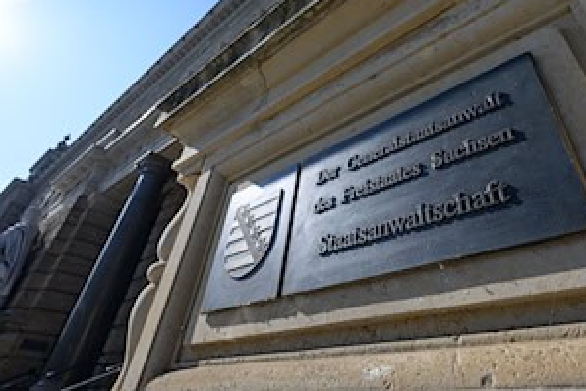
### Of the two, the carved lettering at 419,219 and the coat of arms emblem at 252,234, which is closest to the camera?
The carved lettering.

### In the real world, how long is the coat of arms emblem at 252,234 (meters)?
0.267 meters.

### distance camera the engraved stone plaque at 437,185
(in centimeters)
95.2 centimeters.

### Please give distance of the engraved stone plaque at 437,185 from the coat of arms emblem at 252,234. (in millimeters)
557 millimeters.

